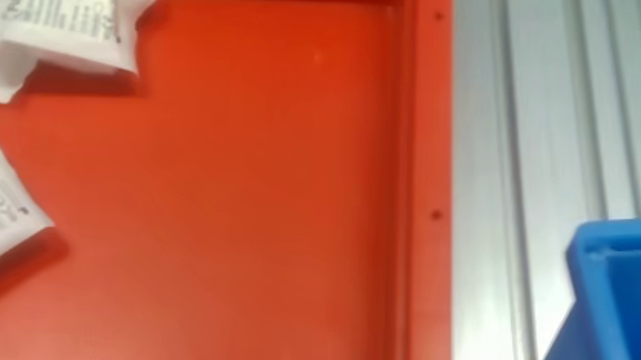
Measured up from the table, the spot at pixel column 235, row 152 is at 0 centimeters.
